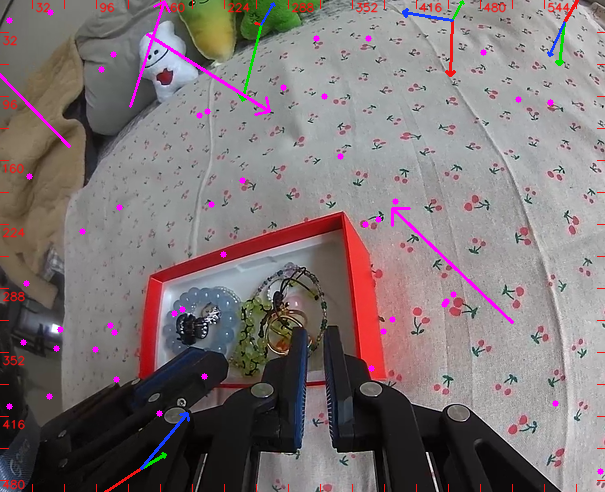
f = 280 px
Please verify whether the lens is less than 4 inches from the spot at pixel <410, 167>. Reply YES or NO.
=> NO
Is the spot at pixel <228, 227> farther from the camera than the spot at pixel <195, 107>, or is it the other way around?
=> the spot at pixel <195, 107>
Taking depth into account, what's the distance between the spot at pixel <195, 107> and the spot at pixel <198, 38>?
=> about 8.4 inches
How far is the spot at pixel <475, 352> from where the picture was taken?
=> about 5.3 inches
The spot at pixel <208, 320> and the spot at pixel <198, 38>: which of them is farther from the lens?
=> the spot at pixel <198, 38>
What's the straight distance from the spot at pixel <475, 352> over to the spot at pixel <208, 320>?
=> about 7.1 inches
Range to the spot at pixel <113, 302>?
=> about 12.9 inches
